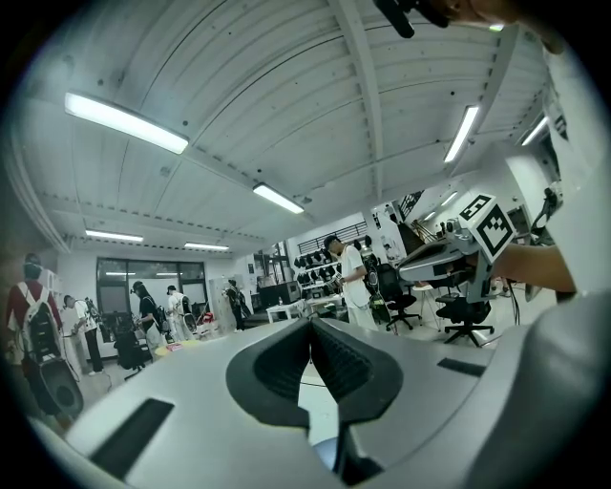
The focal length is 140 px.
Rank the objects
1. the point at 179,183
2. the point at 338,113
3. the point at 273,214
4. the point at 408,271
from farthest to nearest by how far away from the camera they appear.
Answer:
the point at 273,214, the point at 179,183, the point at 338,113, the point at 408,271

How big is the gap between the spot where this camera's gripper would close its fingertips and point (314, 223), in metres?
4.261

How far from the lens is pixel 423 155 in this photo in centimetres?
216.0

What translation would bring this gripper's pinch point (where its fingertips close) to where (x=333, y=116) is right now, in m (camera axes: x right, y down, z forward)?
(0.288, -1.598, 1.259)

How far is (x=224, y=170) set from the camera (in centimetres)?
160.4

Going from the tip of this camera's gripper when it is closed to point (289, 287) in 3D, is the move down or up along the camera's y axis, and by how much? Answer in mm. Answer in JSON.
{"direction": "down", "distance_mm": 862}

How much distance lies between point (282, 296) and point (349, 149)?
10.197 ft

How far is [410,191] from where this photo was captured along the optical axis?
3.247 m

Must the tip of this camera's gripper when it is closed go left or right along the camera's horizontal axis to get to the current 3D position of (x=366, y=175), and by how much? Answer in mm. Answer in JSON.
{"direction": "right", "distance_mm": 1174}

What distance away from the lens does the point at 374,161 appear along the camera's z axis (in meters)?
2.116

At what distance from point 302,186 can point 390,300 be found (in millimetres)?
2781

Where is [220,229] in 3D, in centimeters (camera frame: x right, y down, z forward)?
(-232.8, -44.2, 343.7)

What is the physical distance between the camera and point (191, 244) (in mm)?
2888

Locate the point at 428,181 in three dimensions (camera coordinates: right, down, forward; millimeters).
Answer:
(3177, -1724, 3015)

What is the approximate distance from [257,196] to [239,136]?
1285 millimetres

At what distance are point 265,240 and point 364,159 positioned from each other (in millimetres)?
3765

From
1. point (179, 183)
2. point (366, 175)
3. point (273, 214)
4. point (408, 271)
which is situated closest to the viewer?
point (408, 271)

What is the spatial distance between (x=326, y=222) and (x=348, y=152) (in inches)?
91.25

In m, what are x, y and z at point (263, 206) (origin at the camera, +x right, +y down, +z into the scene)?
(-0.971, -0.862, 2.996)

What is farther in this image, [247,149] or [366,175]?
[366,175]

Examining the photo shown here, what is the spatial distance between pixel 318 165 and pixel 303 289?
2886mm

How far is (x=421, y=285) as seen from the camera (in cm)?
181.8

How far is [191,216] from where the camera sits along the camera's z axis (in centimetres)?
249.2

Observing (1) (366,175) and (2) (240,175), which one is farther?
(1) (366,175)

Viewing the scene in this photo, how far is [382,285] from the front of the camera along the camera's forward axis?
2.703 metres

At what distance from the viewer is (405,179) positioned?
3007 millimetres

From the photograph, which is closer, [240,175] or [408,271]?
[408,271]
